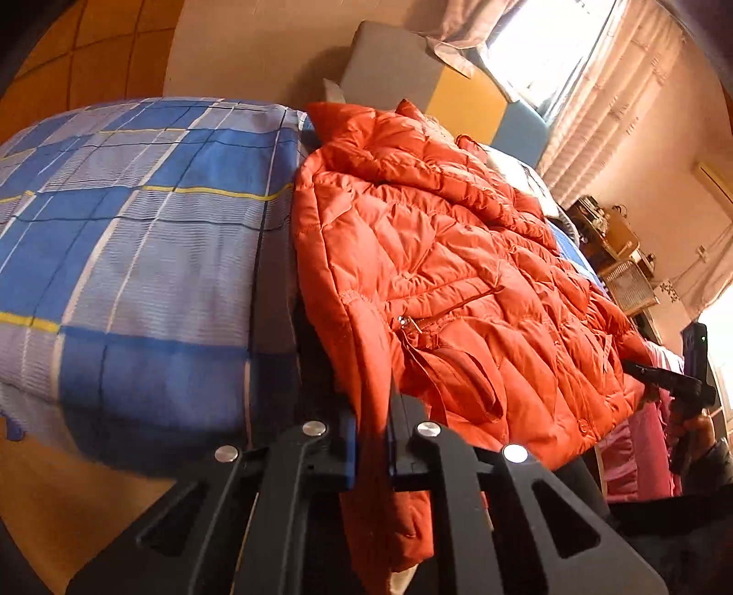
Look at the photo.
(1) I need to know: is the blue plaid cover at pixel (137, 238) over 7 centimetres from the camera?
Solution: Yep.
(2) Distance of the orange quilted puffer jacket at pixel (458, 284) relative to the blue plaid cover at pixel (137, 238)? Use cm.
Solution: 24.0 centimetres.
(3) How far away does the orange quilted puffer jacket at pixel (458, 284) sit from the point where this was shot? Use cm.
Solution: 19.8 centimetres.
(4) How far back from the lens is the spot at (275, 458)? Use cm.
Solution: 6.4 centimetres.
